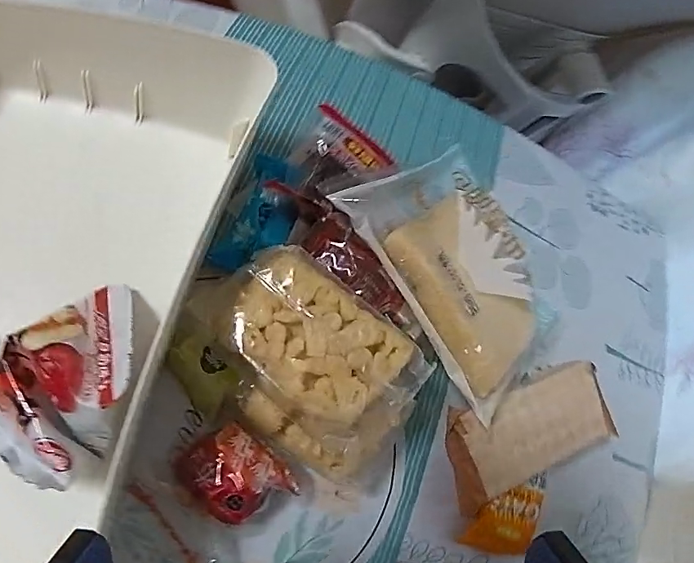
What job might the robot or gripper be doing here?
It seems to be moving packaged snacks between the table and a white bin.
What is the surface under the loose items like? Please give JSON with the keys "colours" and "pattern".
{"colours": ["white", "teal"], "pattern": "leaf prints and stripes"}
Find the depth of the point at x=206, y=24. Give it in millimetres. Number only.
348
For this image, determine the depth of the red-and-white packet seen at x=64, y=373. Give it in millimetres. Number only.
190
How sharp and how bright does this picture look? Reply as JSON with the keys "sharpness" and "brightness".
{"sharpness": "somewhat soft", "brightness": "moderate"}
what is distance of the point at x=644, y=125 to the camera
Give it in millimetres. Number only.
606
